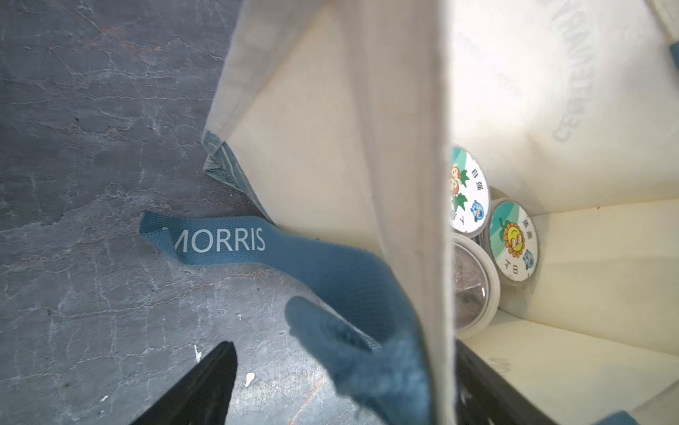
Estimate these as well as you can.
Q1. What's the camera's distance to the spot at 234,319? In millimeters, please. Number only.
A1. 209

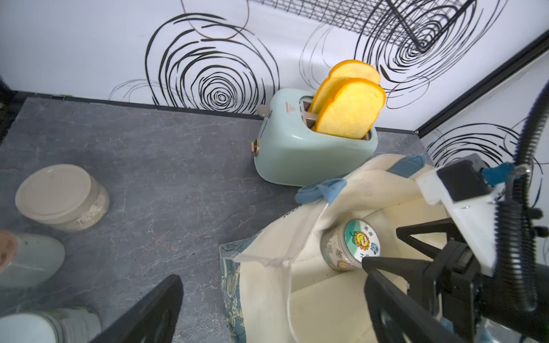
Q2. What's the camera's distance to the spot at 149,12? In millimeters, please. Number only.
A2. 343

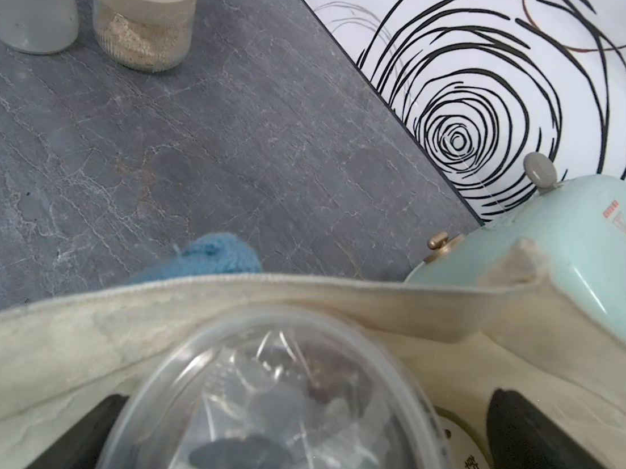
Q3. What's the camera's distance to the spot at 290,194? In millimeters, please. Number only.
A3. 348

